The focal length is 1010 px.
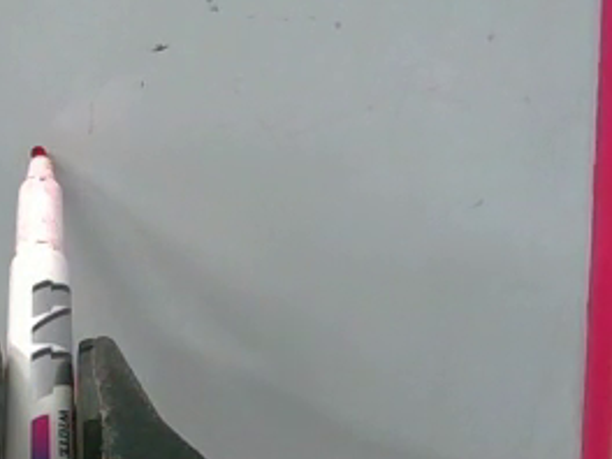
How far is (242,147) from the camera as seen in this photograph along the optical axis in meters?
0.188

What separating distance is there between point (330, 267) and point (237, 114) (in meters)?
0.036

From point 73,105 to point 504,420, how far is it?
10.8cm

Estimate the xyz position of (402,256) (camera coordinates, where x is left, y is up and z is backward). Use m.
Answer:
(-0.017, -0.005, -0.199)

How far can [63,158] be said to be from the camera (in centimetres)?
18.7

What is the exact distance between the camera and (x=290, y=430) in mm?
219

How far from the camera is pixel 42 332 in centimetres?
14.2

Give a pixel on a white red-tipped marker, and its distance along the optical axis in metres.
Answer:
[40, 251], 0.158 metres

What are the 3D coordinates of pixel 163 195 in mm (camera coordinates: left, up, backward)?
(27, 6, -192)

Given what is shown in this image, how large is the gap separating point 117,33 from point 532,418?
11.3cm

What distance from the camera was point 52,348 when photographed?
139mm

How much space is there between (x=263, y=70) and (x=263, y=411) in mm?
75

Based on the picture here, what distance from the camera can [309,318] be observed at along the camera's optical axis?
20.6 cm

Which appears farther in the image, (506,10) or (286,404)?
(286,404)

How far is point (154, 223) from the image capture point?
0.195 m

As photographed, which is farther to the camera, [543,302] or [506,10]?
[543,302]

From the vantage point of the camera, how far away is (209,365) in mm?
211
